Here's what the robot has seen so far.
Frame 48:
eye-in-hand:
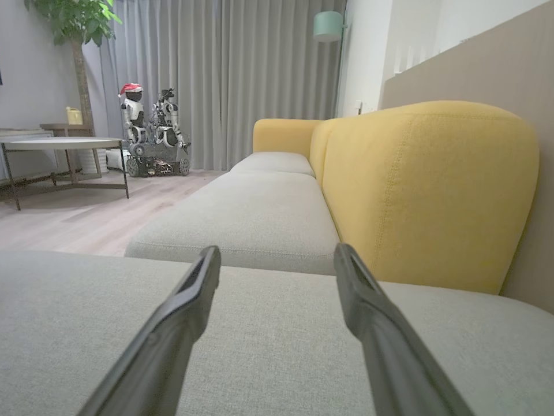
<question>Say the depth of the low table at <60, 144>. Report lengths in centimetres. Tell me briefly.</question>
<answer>Roughly 189cm.</answer>
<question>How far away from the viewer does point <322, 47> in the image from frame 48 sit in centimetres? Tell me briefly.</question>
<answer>353cm from the camera.</answer>
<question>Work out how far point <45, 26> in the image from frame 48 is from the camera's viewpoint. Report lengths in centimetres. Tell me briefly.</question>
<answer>Roughly 279cm from the viewpoint.</answer>
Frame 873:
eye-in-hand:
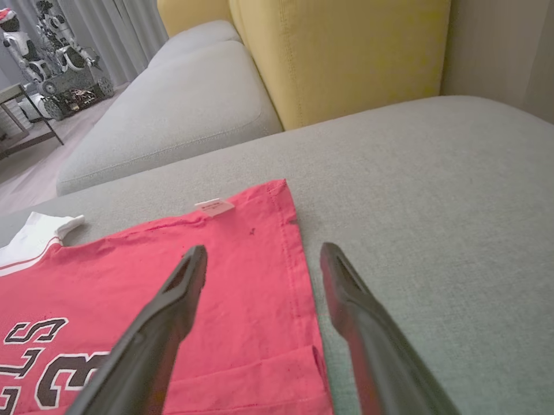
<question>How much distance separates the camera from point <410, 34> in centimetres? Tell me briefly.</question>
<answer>It's roughly 51cm from the lens.</answer>
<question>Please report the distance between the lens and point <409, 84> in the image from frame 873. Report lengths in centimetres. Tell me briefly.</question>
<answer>Somewhere near 57cm.</answer>
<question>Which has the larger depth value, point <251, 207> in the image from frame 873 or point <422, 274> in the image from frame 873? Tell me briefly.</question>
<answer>Point <251, 207> in the image from frame 873 is more distant.</answer>
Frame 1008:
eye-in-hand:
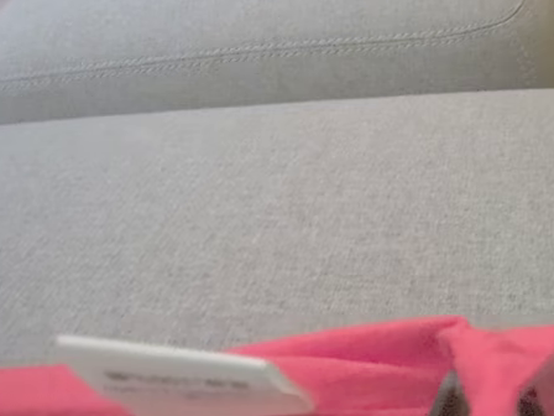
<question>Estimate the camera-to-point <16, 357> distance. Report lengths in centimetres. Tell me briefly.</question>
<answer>That's 25cm.</answer>
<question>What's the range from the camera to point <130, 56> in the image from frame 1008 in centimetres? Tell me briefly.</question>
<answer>I'd estimate 59cm.</answer>
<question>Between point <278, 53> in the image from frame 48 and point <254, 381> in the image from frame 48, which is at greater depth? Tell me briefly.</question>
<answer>That's point <278, 53> in the image from frame 48.</answer>
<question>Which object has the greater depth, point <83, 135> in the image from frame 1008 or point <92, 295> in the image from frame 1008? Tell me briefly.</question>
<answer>Point <83, 135> in the image from frame 1008 lies farther out.</answer>
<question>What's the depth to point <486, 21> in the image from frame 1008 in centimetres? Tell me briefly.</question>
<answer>Approximately 50cm.</answer>
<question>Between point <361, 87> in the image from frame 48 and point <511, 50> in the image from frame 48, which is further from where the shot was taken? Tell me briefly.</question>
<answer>It's point <361, 87> in the image from frame 48.</answer>
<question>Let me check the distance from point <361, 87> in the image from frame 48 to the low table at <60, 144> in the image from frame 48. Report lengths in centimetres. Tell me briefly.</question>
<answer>~221cm</answer>
